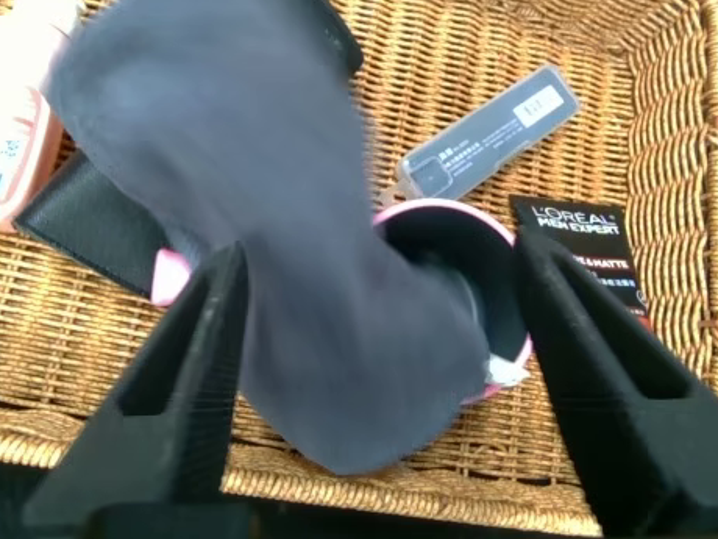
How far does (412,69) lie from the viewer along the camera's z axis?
298mm

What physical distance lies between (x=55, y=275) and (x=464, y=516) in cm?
21.0

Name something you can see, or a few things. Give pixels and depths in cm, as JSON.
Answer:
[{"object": "flat dark case", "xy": [83, 225], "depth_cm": 20.1}]

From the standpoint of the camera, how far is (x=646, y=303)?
0.28 metres

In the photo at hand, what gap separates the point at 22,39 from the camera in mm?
221

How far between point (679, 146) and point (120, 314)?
31.2cm

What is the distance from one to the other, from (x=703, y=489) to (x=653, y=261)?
0.26 meters

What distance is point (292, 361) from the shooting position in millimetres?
158

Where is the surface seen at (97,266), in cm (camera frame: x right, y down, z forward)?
(-10.7, -0.1, 20.1)

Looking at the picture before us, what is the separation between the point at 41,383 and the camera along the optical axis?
0.22m

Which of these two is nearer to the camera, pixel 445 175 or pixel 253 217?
pixel 253 217

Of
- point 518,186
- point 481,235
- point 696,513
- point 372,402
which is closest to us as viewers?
point 696,513

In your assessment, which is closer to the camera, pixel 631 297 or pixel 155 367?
pixel 155 367

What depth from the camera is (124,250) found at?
8.04 inches

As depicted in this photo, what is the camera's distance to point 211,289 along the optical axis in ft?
0.33

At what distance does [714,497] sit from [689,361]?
22.3cm

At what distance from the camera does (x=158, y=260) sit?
0.656ft

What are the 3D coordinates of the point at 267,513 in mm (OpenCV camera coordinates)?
(-43, 115, 236)
